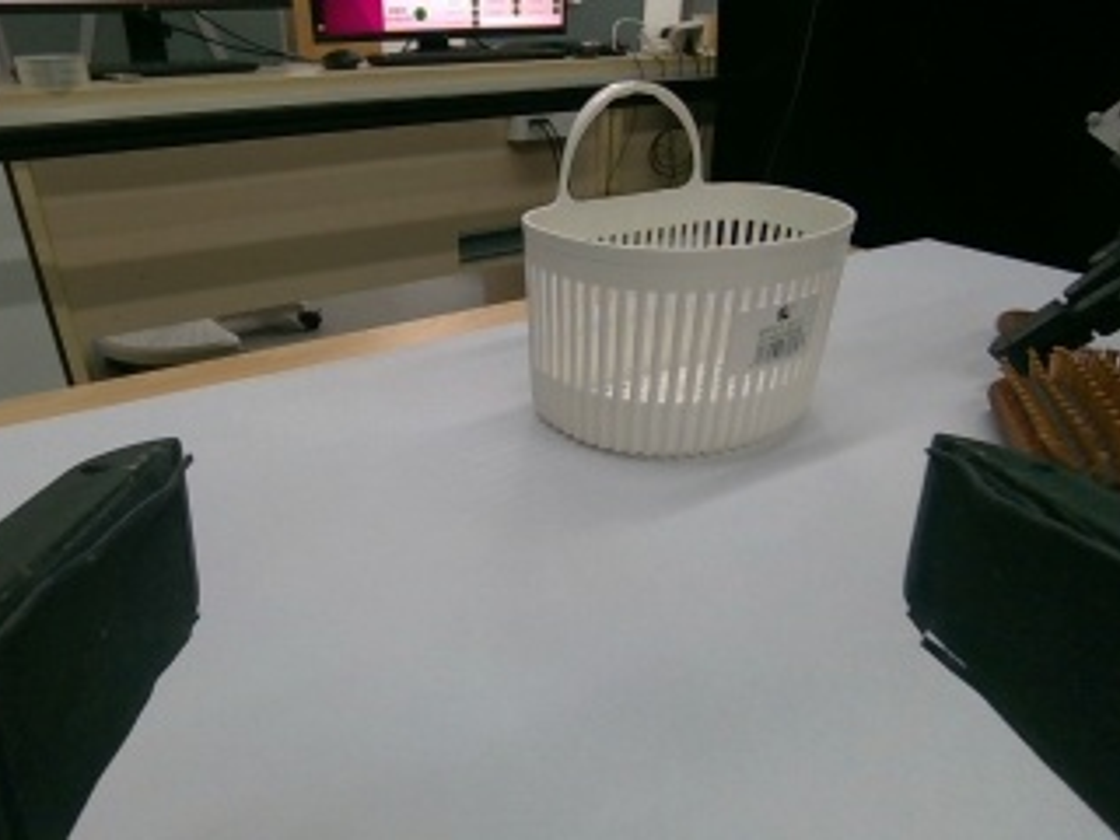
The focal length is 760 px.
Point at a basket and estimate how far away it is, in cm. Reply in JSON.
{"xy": [684, 274], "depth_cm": 30.7}
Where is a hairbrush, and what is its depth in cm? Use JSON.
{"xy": [1100, 411], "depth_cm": 31.6}
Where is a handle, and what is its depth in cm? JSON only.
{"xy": [621, 89], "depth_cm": 37.6}
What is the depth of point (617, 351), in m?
0.331
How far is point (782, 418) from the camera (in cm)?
36.2
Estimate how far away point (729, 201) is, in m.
0.419
